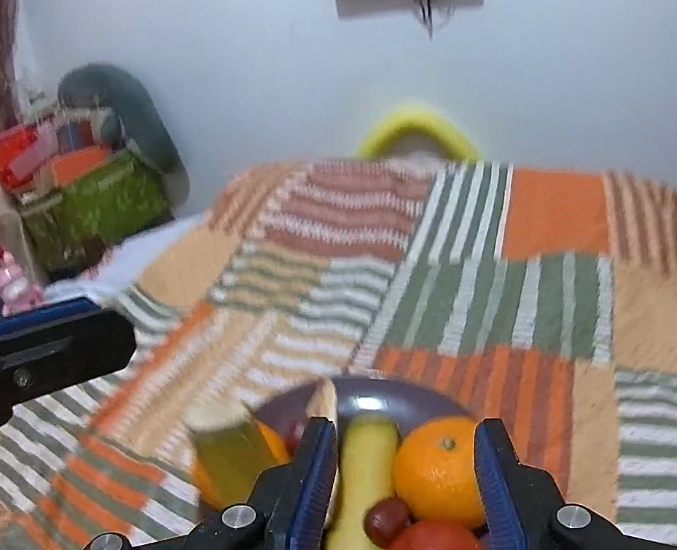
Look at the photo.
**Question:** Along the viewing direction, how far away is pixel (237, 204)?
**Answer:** Roughly 600 millimetres.

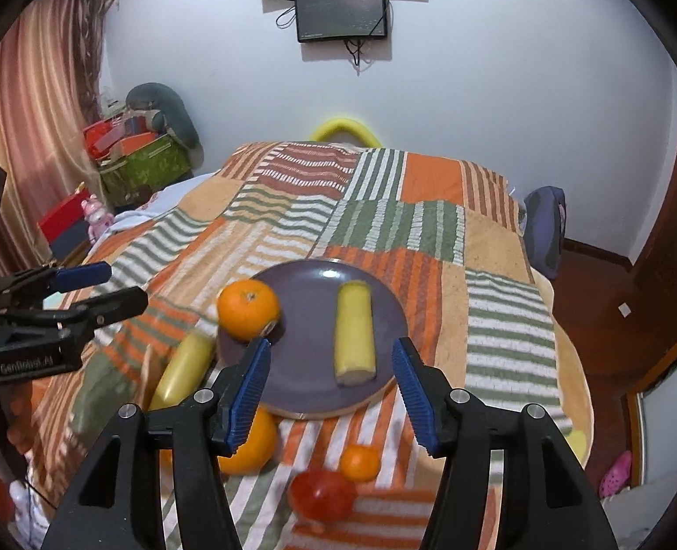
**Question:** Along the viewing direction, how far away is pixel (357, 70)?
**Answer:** Roughly 976 millimetres.

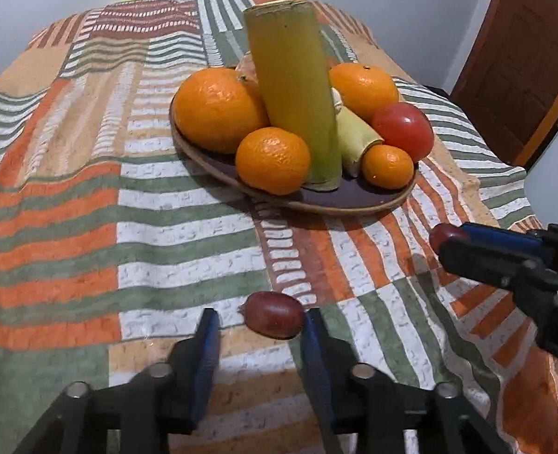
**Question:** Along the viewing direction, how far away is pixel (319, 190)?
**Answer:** Roughly 173 millimetres.

